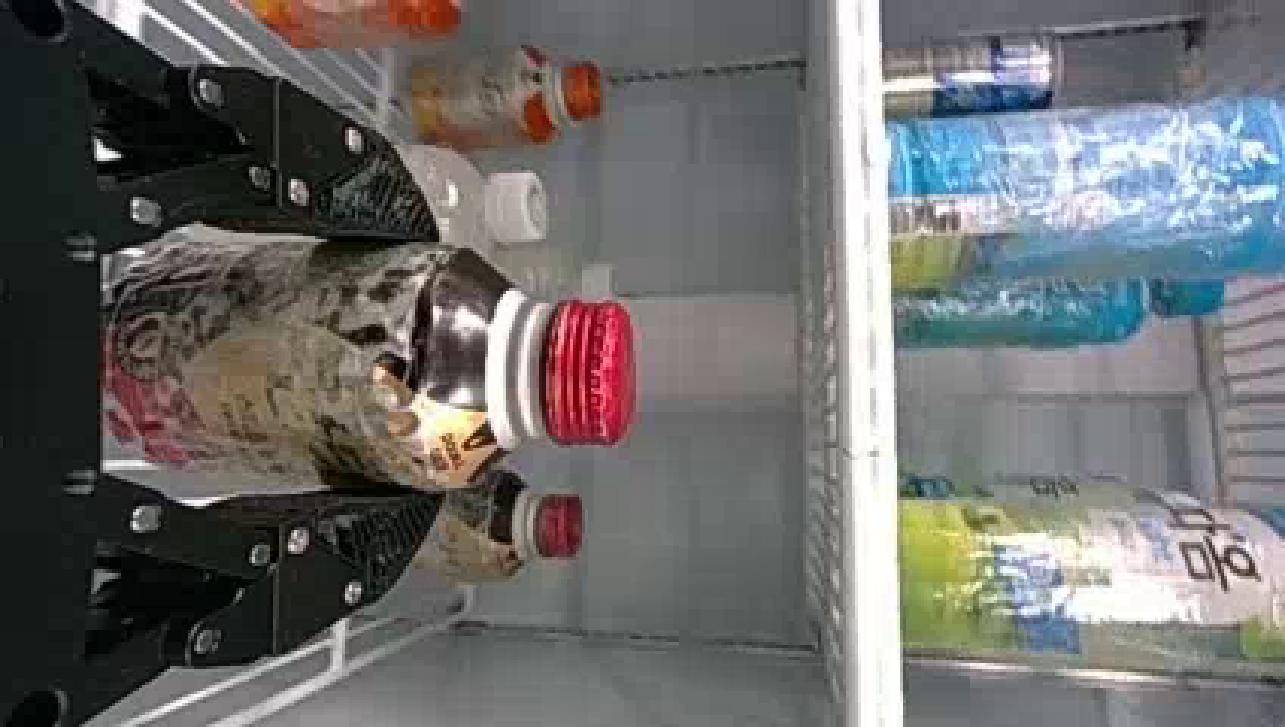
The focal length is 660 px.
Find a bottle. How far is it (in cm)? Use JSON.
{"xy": [507, 98], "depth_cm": 43.4}
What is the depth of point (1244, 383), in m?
0.448
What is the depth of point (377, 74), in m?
0.423
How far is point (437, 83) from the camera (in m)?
0.439
